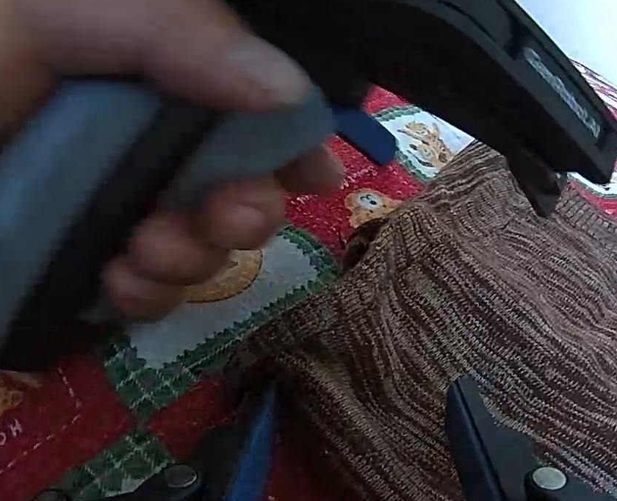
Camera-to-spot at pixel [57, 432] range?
3.8 in
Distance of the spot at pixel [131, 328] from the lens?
5.0 in
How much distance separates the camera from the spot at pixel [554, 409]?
4.7 in
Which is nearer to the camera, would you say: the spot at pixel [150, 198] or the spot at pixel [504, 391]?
the spot at pixel [150, 198]
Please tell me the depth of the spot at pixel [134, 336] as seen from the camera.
4.9 in
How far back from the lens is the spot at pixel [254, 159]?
3.8 in
